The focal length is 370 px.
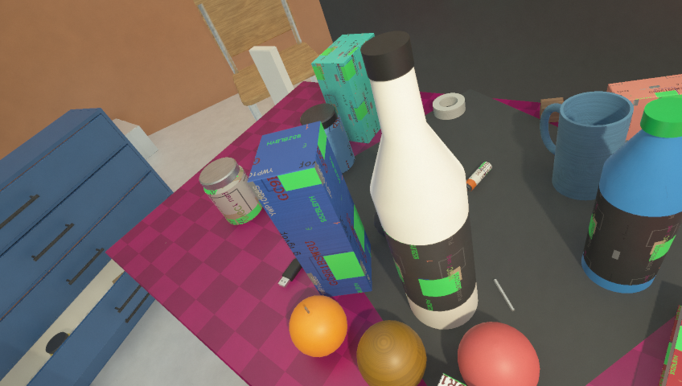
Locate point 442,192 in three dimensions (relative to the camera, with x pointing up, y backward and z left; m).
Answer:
(0.000, -0.265, -0.073)

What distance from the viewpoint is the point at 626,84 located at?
44.5cm

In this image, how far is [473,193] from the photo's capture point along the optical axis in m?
0.511

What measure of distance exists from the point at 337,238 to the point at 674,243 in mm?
351

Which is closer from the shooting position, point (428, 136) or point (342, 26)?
point (428, 136)

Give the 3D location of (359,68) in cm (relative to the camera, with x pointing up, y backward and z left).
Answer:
(20.3, -59.9, -3.1)

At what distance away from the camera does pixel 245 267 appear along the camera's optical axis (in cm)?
54.3

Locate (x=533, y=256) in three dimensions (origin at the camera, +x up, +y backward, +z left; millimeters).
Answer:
(-72, -420, -220)

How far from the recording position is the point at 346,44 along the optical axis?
609 mm

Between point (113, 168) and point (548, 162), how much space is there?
4.807 feet

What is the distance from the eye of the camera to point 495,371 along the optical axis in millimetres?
295

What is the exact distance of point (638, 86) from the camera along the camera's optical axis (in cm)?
43.6

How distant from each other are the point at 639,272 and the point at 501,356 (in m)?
0.162

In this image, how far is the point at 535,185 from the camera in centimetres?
48.9

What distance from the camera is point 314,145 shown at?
13.32 inches

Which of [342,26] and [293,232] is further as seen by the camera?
[342,26]

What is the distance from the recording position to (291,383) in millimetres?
400

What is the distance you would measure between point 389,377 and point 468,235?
143 millimetres

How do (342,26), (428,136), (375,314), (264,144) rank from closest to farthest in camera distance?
(428,136), (264,144), (375,314), (342,26)

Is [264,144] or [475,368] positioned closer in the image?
[475,368]

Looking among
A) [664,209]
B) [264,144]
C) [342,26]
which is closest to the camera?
[664,209]

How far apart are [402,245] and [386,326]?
9.4 centimetres

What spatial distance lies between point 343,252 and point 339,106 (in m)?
0.321
